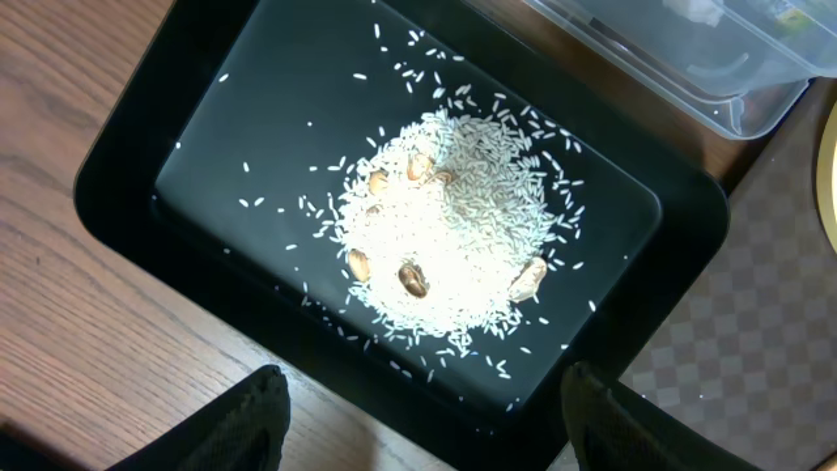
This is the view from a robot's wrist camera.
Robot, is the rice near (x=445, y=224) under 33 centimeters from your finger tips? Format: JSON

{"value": true}

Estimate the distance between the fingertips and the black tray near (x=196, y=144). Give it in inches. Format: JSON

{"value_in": 8}

